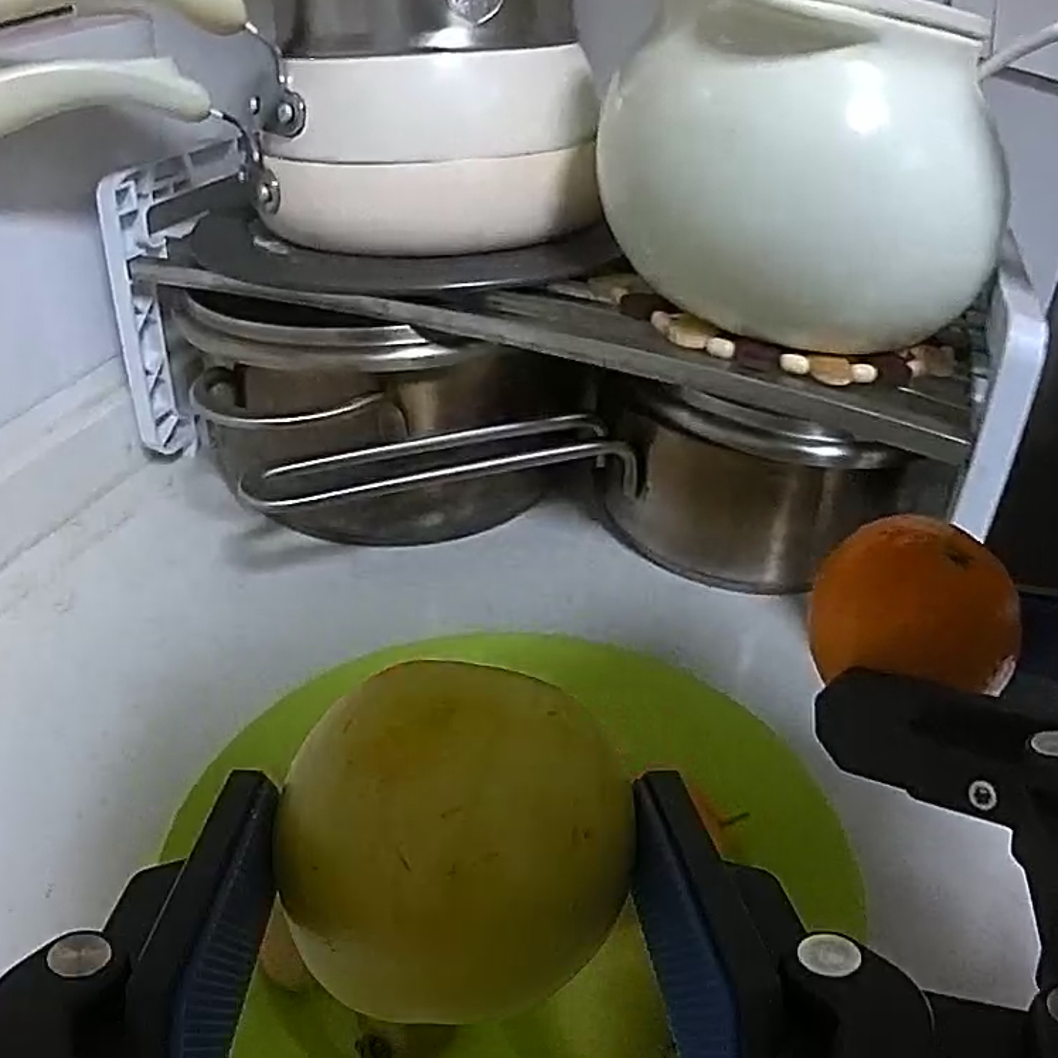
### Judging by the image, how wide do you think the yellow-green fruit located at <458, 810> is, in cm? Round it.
approx. 5 centimeters

